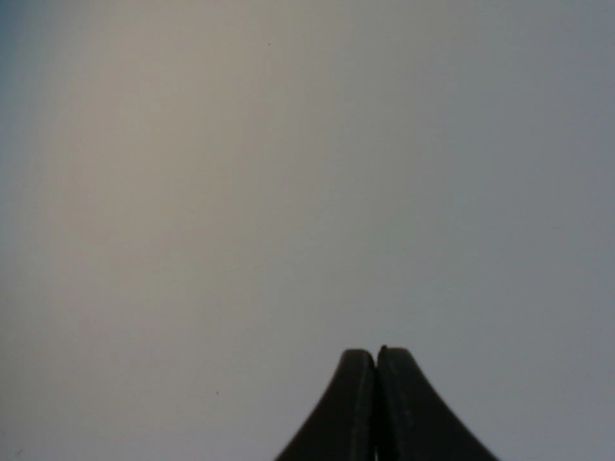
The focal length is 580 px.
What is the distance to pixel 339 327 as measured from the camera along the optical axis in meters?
0.675

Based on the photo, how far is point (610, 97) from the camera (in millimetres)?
568

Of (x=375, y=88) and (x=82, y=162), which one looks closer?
(x=375, y=88)

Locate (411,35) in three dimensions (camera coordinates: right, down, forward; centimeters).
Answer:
(11.5, -21.6, 64.2)

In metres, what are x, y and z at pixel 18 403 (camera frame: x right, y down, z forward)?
(-0.393, 0.237, 0.832)

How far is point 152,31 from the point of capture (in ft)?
2.475

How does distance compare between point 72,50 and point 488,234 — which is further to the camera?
point 72,50

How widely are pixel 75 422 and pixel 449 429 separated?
825 millimetres

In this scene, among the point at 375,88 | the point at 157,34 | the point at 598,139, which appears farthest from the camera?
the point at 157,34

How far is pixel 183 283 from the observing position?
0.745 metres

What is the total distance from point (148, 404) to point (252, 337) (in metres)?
0.175

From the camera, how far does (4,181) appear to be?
0.833 metres

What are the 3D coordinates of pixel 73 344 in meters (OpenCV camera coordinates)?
(-0.308, 0.151, 0.801)

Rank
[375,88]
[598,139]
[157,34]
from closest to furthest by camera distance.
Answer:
[598,139] < [375,88] < [157,34]

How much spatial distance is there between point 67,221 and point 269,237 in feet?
0.941

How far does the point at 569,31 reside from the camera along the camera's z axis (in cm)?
58.2

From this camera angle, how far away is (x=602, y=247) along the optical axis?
1.880 feet

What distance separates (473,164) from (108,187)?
463 mm

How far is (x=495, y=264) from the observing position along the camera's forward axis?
61.0 cm

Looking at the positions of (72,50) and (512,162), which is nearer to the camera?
(512,162)

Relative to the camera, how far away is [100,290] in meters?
0.785

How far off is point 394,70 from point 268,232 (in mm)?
238

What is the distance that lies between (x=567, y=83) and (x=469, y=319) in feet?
0.878
